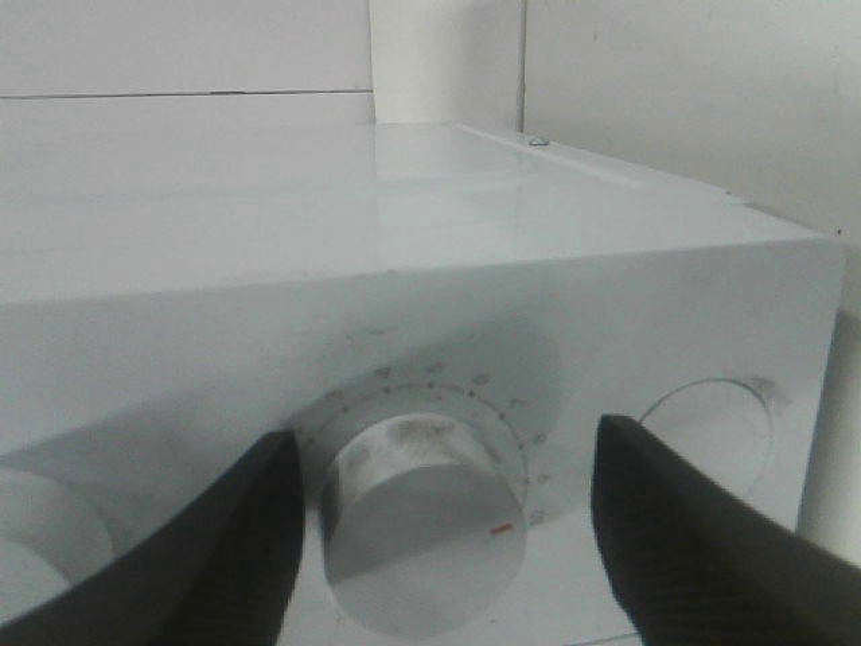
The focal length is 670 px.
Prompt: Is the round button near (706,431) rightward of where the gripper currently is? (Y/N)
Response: Y

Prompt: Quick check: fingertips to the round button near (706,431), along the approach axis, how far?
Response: Still 1.7 centimeters.

